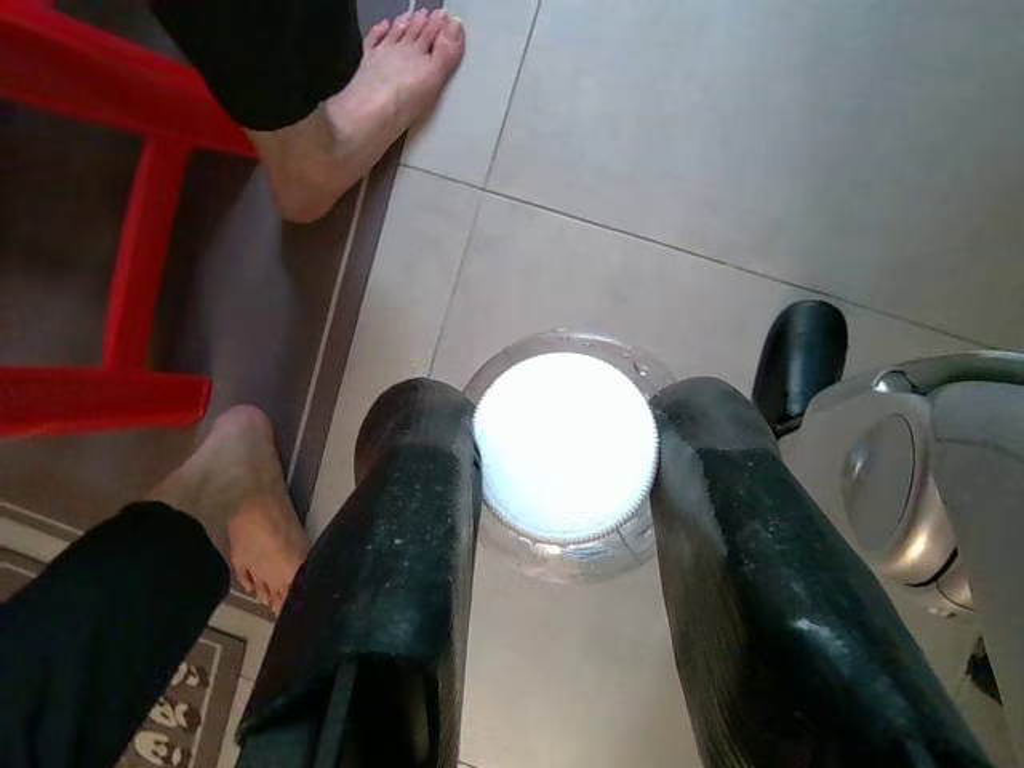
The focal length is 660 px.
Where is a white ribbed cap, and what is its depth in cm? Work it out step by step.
Pixel: (564, 428)
Endpoints: (553, 355), (582, 540)
Size in pixels = √((582 - 553)² + (540 - 355)²) = 187 px
Actual size ≈ 2.8 cm
Depth = focal length × actual size / size in pixels = 660 × 2.8 / 187 = 9.9 cm
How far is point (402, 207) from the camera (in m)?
0.641
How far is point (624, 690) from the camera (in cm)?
67.1
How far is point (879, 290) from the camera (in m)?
0.597
